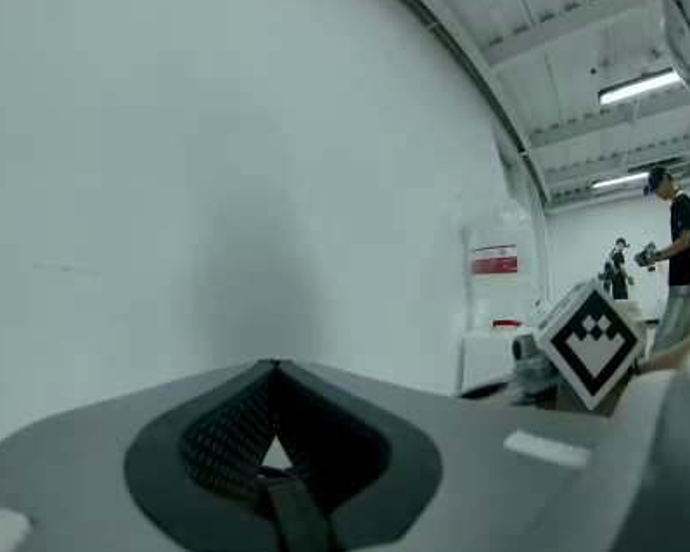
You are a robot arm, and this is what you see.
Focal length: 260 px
Operator: What's the depth to pixel [177, 163], in millimetres? A rough figure will do. Just the number.
Robot: 308
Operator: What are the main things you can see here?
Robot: A gripper, pale walls, a patterned marker cube, people, a plastic-wrapped item and ceiling lights.
Operator: I want the one farther from the camera, pixel [455, 244] or pixel [218, 7].
Robot: pixel [455, 244]
Operator: What depth does the camera see the plain white wall @ [59, 113] at, in millimetres? A rough figure will do. Just the number.
Robot: 173
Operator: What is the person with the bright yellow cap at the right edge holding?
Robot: The cap is dark, not yellow; they're holding a dark device.
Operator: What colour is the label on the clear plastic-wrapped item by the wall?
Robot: The label is red and white.
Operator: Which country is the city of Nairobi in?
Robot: Kenya
Operator: Where along the depth axis is pixel [206, 9], counting from the camera, in millimetres? A rough figure will do. Just the number.
Robot: 322
